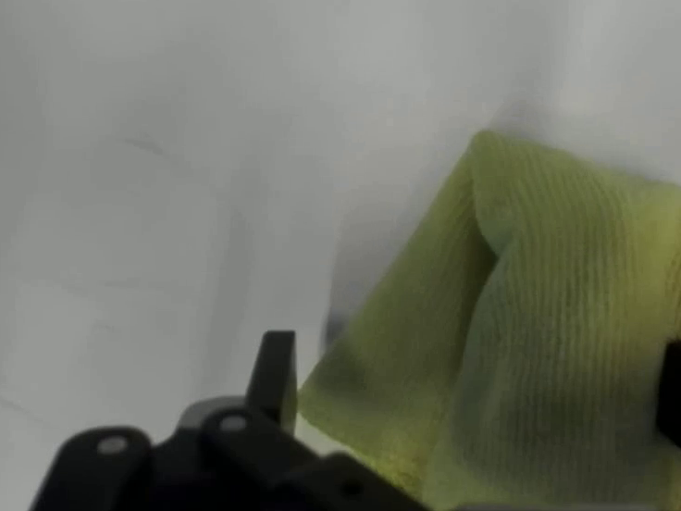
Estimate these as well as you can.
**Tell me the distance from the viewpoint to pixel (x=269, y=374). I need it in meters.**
0.134 meters.

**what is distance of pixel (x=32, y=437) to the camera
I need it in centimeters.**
20.7 centimeters.

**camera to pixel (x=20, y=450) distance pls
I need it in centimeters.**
20.9 centimeters.

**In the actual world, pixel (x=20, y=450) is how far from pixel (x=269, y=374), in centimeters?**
11.8 centimeters.

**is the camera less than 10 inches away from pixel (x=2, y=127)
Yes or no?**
Yes.

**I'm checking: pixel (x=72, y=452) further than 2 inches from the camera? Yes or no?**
Yes.

